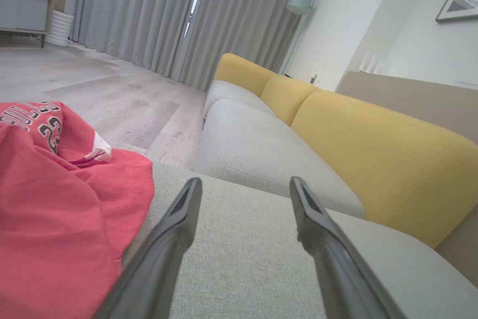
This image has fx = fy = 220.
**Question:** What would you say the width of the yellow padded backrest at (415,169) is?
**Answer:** Something like 0.409 m.

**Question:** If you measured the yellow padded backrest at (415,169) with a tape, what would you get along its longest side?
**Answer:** I make the yellow padded backrest at (415,169) about 1.110 m.

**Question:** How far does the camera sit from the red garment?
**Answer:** The depth is 0.147 m.

